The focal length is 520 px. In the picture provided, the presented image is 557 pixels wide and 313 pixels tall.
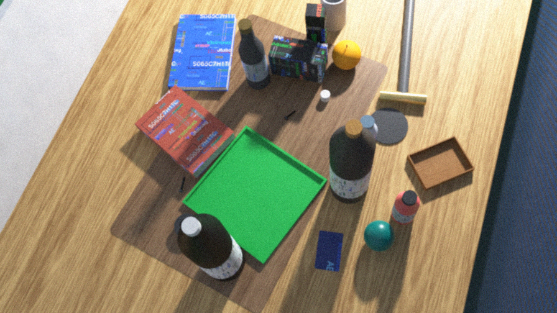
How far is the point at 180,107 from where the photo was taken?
50.39 inches

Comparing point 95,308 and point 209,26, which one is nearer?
point 95,308

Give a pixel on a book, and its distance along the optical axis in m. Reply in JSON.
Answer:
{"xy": [203, 52], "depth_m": 1.353}

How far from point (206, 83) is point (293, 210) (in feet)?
1.31

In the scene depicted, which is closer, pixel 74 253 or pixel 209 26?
pixel 74 253

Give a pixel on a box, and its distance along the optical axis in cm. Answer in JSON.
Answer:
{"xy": [316, 22], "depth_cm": 119.8}

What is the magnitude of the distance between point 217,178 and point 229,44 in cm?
36.6

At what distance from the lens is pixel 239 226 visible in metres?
1.18

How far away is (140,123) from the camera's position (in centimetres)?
127.3

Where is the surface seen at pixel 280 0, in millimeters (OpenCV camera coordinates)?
(6, -425, 1420)

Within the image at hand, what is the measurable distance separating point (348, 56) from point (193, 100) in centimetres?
39.3

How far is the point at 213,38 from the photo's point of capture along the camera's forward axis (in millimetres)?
1367

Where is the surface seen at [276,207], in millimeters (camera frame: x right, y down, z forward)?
(-4, 116, 1191)

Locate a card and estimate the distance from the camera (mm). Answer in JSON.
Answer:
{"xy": [329, 251], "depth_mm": 1144}

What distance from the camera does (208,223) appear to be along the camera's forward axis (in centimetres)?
91.6

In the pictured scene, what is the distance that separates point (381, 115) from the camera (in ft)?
4.11

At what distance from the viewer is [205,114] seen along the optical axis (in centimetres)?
126.5

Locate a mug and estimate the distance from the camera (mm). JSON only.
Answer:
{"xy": [335, 14], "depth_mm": 1301}

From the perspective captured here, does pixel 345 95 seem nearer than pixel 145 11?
Yes

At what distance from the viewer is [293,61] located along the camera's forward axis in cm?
124.5

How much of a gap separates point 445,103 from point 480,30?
234 mm
